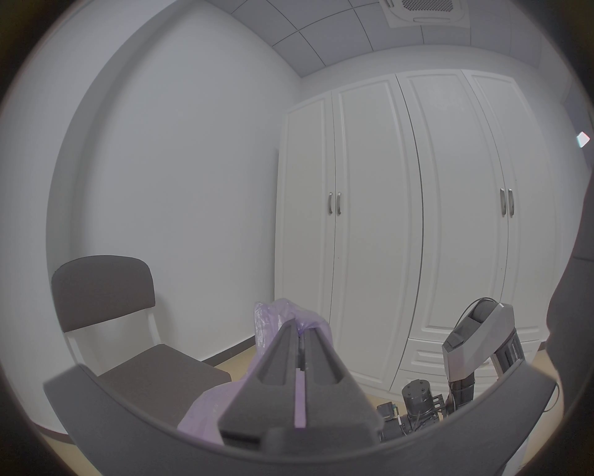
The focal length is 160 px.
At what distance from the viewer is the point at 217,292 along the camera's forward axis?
0.90 m

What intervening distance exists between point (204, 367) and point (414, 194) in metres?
1.04

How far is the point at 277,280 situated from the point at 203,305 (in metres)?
0.48

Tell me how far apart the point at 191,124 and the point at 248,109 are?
0.51 meters

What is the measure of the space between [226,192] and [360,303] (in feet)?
3.23

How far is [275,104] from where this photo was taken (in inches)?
48.33

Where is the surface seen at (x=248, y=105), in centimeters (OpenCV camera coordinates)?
(-37.0, -103.6, 99.4)

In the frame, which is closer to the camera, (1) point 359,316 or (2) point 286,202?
(1) point 359,316

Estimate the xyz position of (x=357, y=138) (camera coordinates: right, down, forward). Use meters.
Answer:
(0.311, -0.510, 0.708)

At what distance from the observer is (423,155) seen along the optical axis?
0.54m

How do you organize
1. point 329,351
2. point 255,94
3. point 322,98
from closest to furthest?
point 329,351 < point 322,98 < point 255,94

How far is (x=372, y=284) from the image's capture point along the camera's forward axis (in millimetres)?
676

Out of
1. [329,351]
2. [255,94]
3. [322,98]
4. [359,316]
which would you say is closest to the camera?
[329,351]

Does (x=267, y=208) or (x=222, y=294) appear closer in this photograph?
(x=222, y=294)

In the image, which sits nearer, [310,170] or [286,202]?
[310,170]

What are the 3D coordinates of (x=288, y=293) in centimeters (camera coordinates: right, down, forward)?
(-4.5, 33.4, 95.4)

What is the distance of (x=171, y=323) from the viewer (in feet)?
2.14

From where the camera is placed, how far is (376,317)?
0.65m

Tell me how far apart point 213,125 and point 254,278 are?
107.5 centimetres

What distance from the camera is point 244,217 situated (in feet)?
3.50

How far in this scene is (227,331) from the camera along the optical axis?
94.4 cm

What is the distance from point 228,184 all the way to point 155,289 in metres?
0.73

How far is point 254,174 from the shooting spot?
3.660 feet
